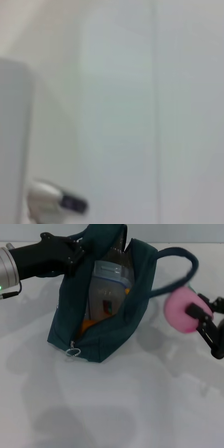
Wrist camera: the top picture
### Distance of the surface at x=35, y=57 from camera < 2800 mm? Answer yes or no.
yes

### Need depth of the surface at x=41, y=112 from the camera. Use a full sentence.
From where the picture was taken, the surface at x=41, y=112 is about 1391 mm away.

### How far away from the viewer does the surface at x=135, y=9 sit? Use a full sentence.
Along the camera's viewing axis, the surface at x=135, y=9 is 965 mm out.

### Which sits further from the lens, the surface at x=43, y=113 or the surface at x=175, y=153? Use a full sentence.
Depth comparison of the surface at x=175, y=153 and the surface at x=43, y=113: the farther is the surface at x=43, y=113.

### Depth estimate for the surface at x=79, y=138, please. Use a full sentence.
From the viewpoint of this photo, the surface at x=79, y=138 is 1096 mm away.

